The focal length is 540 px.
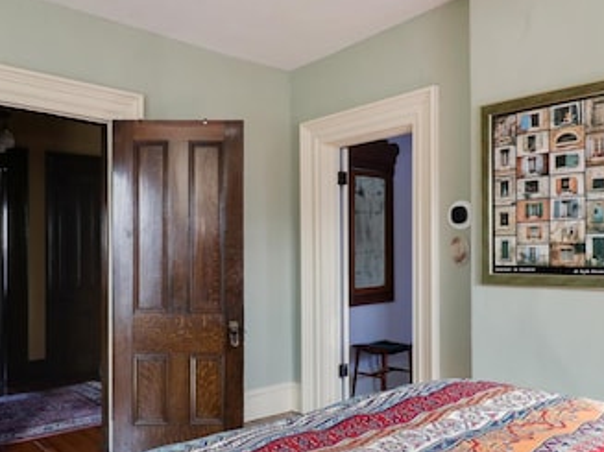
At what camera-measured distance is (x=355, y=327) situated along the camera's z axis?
14.4 ft

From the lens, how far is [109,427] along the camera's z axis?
2934mm

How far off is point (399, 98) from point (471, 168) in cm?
69

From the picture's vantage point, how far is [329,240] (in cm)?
391

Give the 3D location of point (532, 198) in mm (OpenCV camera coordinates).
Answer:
(1048, -115, 2663)

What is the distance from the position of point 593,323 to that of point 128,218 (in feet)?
7.66

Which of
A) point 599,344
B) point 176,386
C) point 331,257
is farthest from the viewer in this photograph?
point 331,257

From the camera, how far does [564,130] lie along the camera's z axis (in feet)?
8.49

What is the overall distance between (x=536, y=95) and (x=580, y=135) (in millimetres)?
283

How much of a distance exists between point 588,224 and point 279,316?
2.13 m

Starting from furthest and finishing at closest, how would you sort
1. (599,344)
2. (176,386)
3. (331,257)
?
(331,257), (176,386), (599,344)

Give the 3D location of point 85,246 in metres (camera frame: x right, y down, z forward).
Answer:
(-2.07, 0.20, 4.94)

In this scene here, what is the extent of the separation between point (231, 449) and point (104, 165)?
2.36 metres

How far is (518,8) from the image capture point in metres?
2.78

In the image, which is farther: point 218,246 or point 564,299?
point 218,246

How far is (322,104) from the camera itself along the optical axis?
154 inches

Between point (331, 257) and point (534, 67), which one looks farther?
point (331, 257)

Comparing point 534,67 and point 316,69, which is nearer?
point 534,67

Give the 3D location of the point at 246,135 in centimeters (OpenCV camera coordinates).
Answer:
(-41, -63, 386)

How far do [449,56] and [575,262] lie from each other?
53.3 inches

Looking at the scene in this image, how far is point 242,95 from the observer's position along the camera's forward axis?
3.85 metres

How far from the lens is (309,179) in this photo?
3933mm

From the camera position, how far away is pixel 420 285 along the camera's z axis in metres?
3.26
